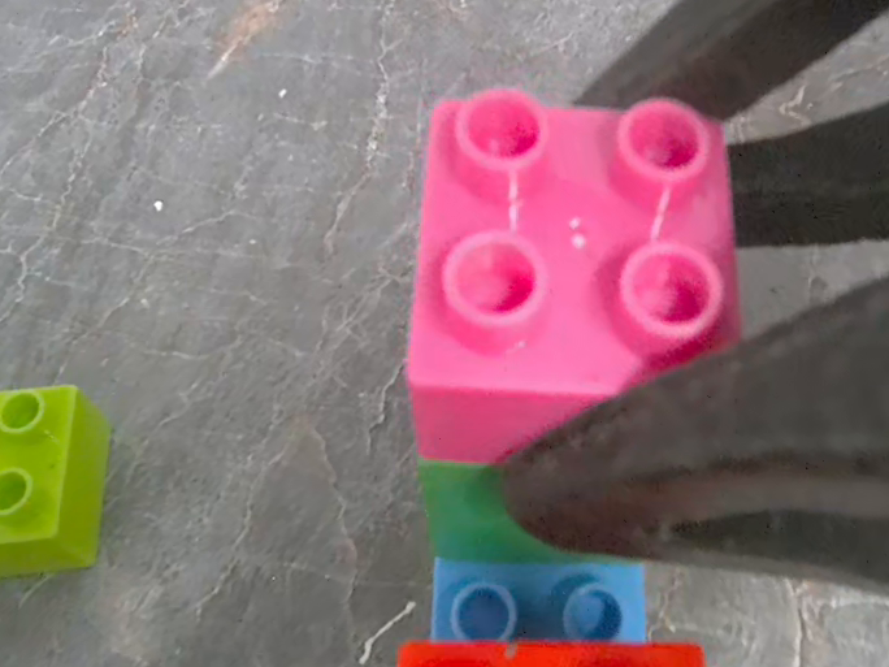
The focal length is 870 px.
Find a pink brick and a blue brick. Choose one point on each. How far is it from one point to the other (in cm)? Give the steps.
Pink brick: pixel (580, 284), depth ≈ 8.5 cm
Blue brick: pixel (511, 598), depth ≈ 11.0 cm
Offset in the image plane ≈ 3.6 cm
Depth offset = 11.0 - 8.5 = 2.5 cm
Distance = sqrt(offset in the image plane^2 + depth offset^2) = sqrt(3.6^2 + 2.5^2) = 4.4 cm
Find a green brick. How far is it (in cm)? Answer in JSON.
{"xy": [8, 457], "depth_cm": 17.8}
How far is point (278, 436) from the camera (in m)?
0.202
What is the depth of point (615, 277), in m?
0.085
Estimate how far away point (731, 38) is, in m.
0.086
